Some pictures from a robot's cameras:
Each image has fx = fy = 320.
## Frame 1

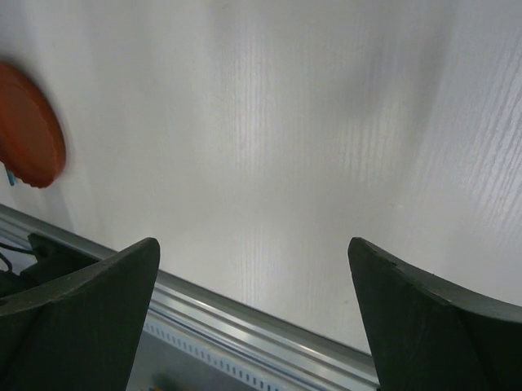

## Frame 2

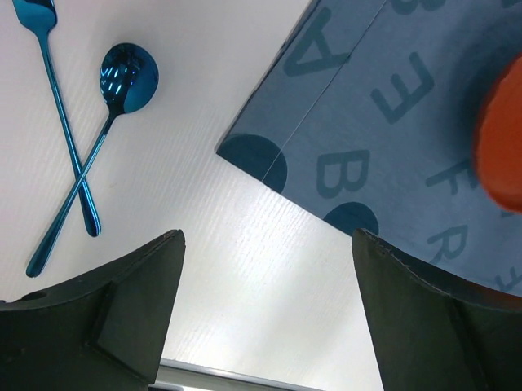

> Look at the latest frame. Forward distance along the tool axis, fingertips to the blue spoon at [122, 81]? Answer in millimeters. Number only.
127
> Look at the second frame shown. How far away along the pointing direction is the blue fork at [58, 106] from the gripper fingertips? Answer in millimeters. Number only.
121
